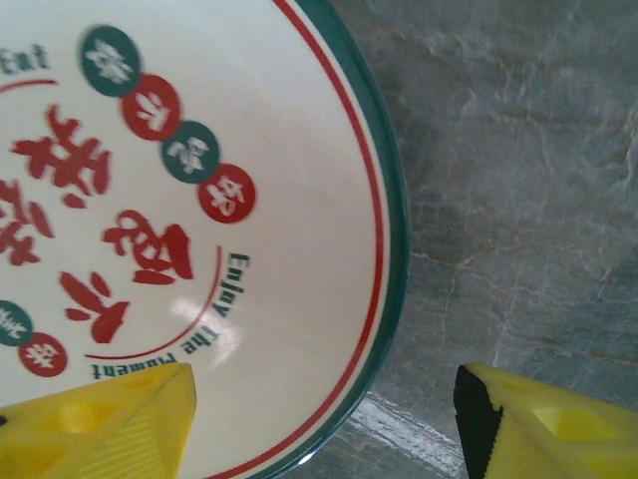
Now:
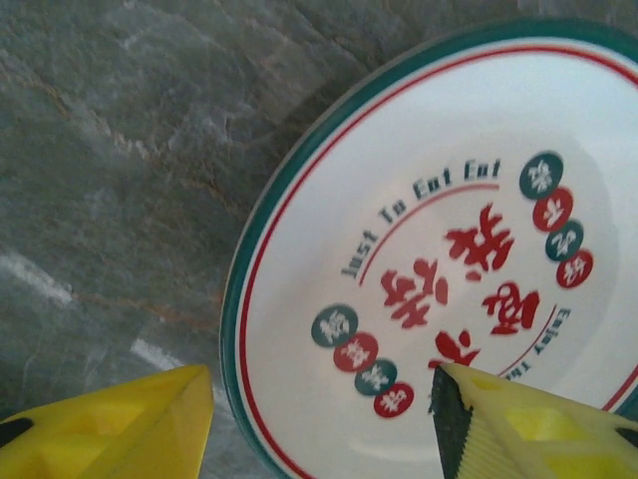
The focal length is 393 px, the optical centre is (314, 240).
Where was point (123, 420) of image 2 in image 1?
on the gripper
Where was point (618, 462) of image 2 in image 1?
on the gripper
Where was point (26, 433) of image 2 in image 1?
on the gripper
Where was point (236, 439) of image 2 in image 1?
out of view
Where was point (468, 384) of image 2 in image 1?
on the gripper
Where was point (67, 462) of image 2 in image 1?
on the gripper
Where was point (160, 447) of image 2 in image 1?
on the gripper
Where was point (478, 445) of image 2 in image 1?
on the gripper
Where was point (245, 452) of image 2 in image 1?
out of view
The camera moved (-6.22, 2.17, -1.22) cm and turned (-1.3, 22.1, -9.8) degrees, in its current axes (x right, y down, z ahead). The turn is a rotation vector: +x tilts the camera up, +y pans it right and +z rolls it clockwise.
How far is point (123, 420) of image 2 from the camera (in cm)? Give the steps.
Match in image 1: it moves with the camera, so can't triangulate
Estimated depth ~ 7.3 cm
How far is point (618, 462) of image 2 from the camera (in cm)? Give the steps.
Match in image 1: it moves with the camera, so can't triangulate
Estimated depth ~ 5.5 cm
